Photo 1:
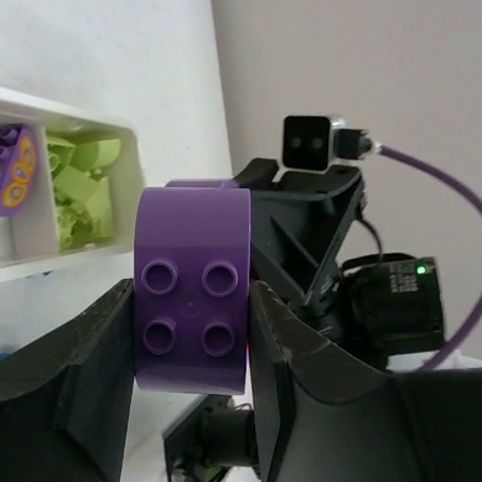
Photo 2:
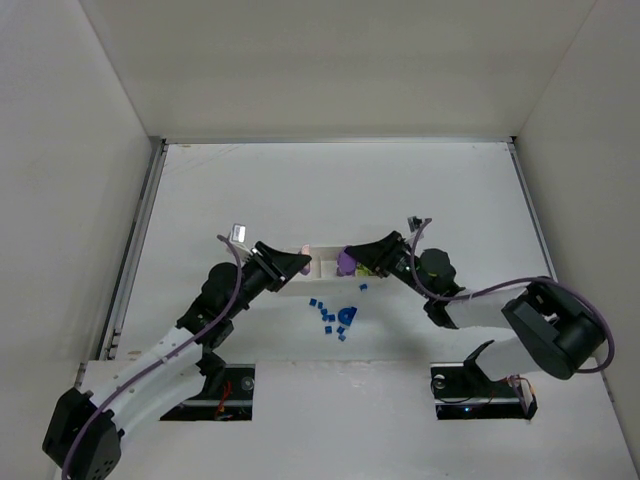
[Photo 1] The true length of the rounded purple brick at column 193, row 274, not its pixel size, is 5.9 centimeters.
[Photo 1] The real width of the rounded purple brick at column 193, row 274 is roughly 3.2 centimeters.
